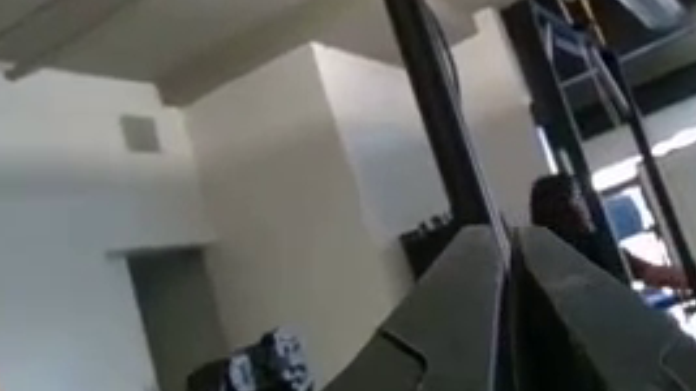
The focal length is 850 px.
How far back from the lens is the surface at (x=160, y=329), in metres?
3.425 m.
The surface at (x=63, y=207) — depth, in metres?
3.184 m.
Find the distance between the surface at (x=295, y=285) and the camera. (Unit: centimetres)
350.1 cm.
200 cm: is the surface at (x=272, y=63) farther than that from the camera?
Yes.
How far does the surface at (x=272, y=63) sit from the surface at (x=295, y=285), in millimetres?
921 mm.
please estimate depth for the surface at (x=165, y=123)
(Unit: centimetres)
369.5 cm.
